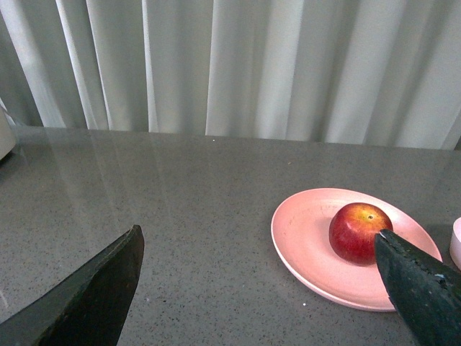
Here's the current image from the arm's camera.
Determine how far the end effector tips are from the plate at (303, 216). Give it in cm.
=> 38.3 cm.
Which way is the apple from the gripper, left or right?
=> Right.
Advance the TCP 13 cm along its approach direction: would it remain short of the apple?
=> Yes.
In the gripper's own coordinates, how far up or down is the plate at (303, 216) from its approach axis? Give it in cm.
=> Down: 21.9 cm.
